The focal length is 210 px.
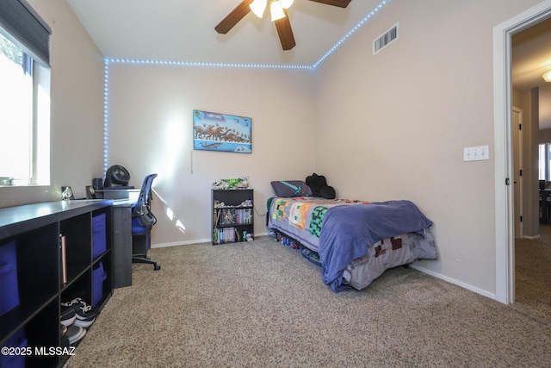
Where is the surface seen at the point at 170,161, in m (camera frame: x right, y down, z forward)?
(-1.55, -0.33, 3.17)

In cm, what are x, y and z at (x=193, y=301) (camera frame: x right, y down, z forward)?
(-64, 91, 166)

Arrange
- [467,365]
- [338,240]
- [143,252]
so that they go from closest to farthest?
[467,365]
[338,240]
[143,252]

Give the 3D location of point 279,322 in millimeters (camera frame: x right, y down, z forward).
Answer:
(25, 908, 1401)

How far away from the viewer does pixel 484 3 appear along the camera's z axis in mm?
1735

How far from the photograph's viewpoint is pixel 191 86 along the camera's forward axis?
10.8 feet

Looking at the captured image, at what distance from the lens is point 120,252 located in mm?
1856

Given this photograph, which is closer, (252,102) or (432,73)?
(432,73)

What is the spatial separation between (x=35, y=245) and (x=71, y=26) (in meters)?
2.33

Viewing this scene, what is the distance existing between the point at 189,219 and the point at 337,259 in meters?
2.39

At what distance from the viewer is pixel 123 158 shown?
117 inches

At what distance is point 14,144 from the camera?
1.61m

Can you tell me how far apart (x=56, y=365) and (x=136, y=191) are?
186 cm

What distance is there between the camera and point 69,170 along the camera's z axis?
207cm

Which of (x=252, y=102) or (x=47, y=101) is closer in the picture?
(x=47, y=101)

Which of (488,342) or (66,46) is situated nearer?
(488,342)

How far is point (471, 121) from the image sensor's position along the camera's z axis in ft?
5.97

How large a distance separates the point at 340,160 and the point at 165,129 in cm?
269

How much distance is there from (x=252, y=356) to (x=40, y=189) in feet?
6.50

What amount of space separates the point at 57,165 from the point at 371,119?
3.35 metres

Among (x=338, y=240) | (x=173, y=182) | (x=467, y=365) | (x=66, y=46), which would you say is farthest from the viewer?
(x=173, y=182)

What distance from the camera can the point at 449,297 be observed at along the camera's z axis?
1694 mm

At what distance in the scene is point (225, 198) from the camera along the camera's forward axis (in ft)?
11.3
